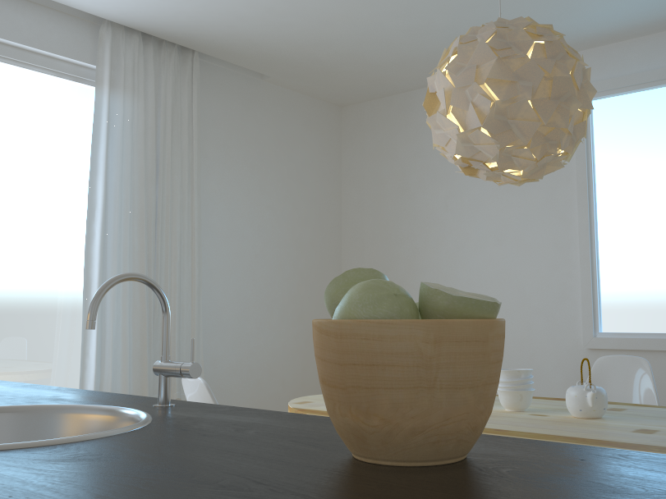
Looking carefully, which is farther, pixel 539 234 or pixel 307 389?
pixel 307 389

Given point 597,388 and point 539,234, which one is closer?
point 597,388

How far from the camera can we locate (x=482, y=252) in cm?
473

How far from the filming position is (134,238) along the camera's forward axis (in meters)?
4.05

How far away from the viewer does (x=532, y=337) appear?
446cm

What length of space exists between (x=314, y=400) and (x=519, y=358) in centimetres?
179

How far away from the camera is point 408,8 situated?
3.78 metres

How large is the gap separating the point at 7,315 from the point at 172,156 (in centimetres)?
127

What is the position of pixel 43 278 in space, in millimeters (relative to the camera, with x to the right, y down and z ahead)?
(-1499, 149, 3836)

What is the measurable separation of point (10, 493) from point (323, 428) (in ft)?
1.39

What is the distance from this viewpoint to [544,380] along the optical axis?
14.4 ft

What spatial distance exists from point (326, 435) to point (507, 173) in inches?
76.0

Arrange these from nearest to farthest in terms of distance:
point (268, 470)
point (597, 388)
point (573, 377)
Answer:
point (268, 470) < point (597, 388) < point (573, 377)

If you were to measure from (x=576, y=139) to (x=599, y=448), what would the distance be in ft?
6.64

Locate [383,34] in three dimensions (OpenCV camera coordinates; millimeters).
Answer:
(293, -1240, 4136)

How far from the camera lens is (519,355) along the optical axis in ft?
14.8

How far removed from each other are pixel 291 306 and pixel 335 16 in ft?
6.74

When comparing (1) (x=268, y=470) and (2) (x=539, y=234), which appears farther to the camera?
(2) (x=539, y=234)

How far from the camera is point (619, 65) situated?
13.8ft

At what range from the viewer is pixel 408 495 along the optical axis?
1.96 ft

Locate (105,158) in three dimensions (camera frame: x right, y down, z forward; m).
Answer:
(-1.22, -0.49, 3.96)

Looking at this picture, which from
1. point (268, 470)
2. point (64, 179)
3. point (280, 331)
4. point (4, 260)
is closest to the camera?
point (268, 470)

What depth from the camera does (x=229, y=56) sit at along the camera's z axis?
452cm
